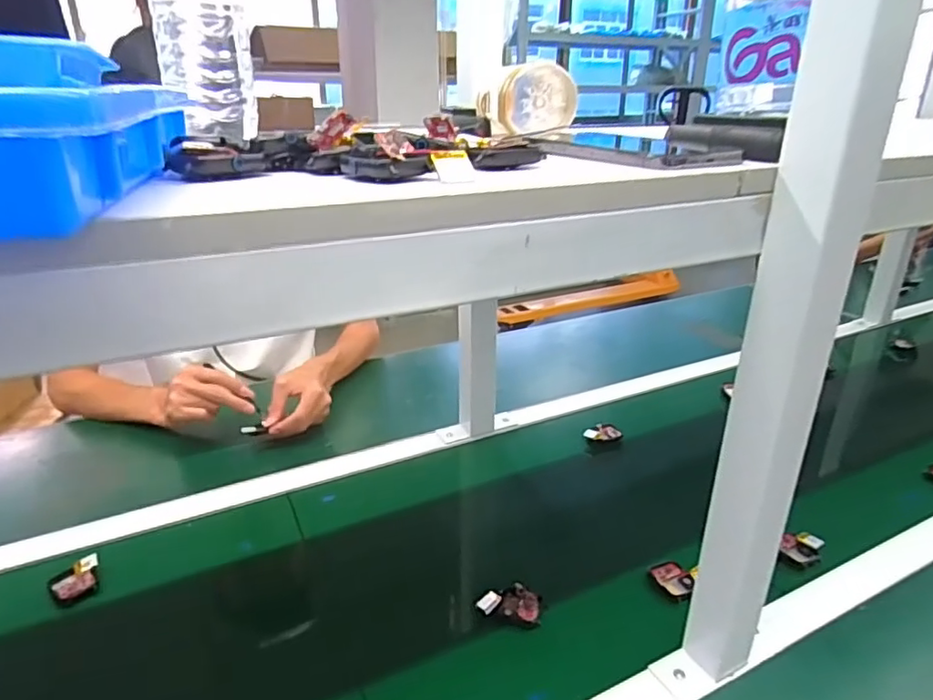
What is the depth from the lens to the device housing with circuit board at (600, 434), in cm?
86.4
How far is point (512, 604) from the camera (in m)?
0.572
